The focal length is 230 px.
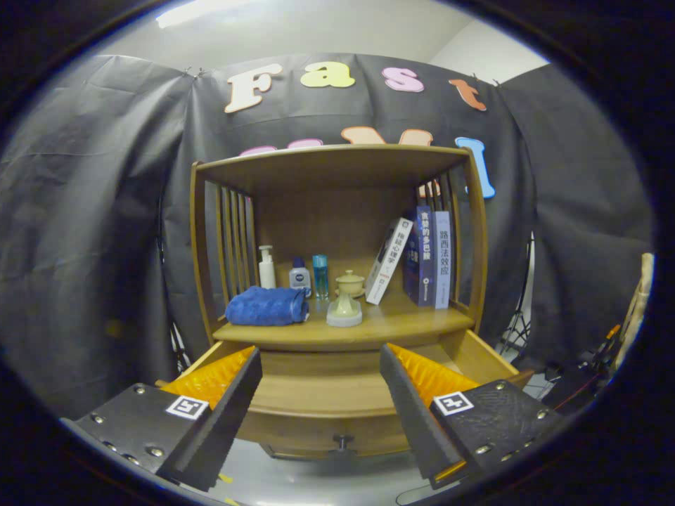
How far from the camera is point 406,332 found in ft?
1.26

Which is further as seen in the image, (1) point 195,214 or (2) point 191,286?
(2) point 191,286

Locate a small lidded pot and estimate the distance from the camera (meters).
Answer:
(349,280), 0.613 meters

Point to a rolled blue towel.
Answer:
[266, 307]

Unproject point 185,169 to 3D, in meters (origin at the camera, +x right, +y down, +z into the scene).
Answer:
(-0.563, -0.375, 0.678)

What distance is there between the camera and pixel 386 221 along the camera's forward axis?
709mm

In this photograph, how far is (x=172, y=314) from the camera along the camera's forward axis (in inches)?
25.69

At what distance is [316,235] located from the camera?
0.71 meters

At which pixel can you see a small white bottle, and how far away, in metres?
(300,275), 0.645 metres

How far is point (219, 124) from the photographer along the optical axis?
71.7 centimetres

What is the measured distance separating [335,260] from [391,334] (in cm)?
37.6

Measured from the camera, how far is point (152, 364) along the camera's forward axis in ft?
1.70

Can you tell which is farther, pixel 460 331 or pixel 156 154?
pixel 156 154

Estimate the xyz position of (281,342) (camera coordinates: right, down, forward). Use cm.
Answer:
(-9.9, 18.5, 37.7)

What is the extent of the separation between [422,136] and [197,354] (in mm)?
1282

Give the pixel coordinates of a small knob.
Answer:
(343, 440)

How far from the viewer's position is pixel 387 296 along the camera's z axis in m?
0.63

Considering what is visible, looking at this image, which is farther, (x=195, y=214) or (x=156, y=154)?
(x=156, y=154)

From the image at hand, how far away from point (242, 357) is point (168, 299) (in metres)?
0.77

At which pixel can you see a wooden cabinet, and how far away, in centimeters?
(335, 169), 47.2 centimeters

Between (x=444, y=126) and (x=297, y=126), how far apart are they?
593 millimetres

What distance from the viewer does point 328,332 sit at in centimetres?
41.1

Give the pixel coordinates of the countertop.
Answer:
[387,323]
